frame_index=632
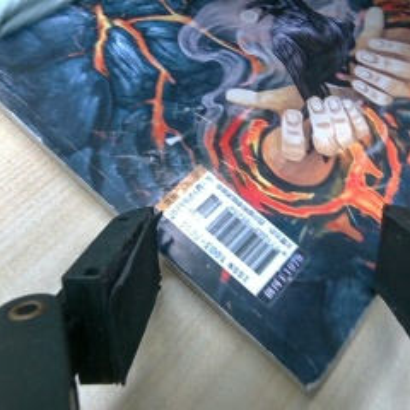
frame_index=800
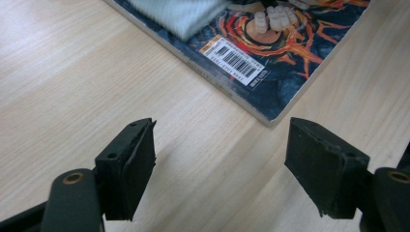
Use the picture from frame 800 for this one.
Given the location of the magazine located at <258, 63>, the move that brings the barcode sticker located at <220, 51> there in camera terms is 24 millimetres right, 8 millimetres down and 3 millimetres back.
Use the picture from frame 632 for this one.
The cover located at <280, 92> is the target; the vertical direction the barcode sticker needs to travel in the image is up.
